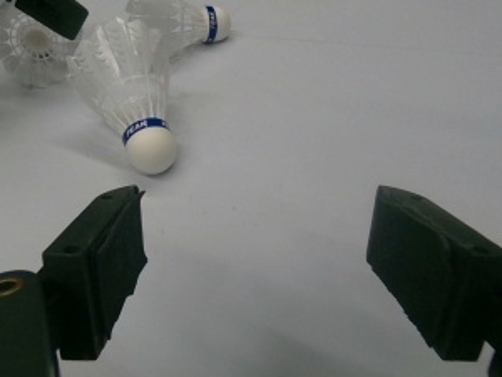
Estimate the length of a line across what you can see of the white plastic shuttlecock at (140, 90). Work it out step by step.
Real span ~ 4.4 cm
Endpoints: (103, 119), (167, 70)
Span in pixels = sqrt((167 - 103)**2 + (119 - 70)**2) = 81 px
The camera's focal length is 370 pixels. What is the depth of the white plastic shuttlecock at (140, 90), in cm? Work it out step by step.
Depth = focal length * real span / span in pixels = 370 * 4.4 / 81 = 20.1 cm
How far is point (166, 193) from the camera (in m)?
0.18
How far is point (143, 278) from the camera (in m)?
0.15
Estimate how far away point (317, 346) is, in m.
0.12
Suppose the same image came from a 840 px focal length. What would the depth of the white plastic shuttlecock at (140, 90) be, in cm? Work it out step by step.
Depth = focal length * real span / span in pixels = 840 * 4.4 / 81 = 45.6 cm
